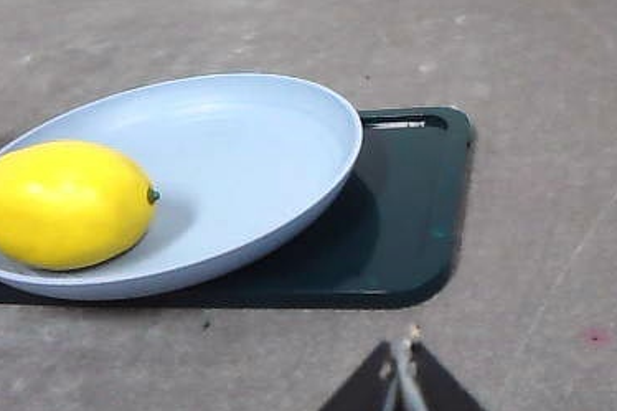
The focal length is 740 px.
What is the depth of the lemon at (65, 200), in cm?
32.4
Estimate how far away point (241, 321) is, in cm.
31.5
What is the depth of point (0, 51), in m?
0.62
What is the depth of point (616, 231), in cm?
33.5
